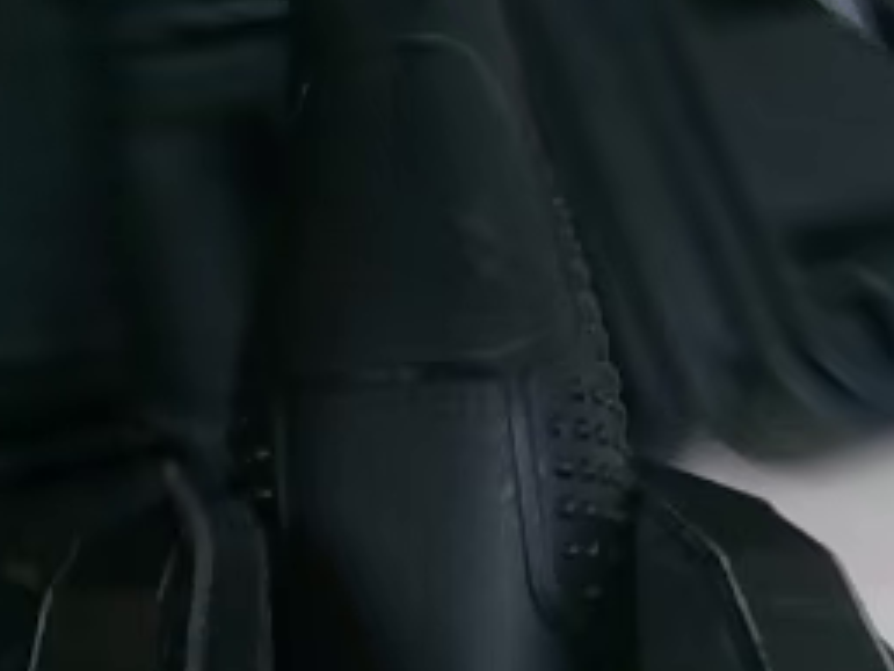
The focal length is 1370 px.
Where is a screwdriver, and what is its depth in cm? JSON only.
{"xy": [443, 415], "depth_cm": 8.5}
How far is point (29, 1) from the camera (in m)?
0.167
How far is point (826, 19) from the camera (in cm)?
18.1
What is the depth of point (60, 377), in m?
0.148
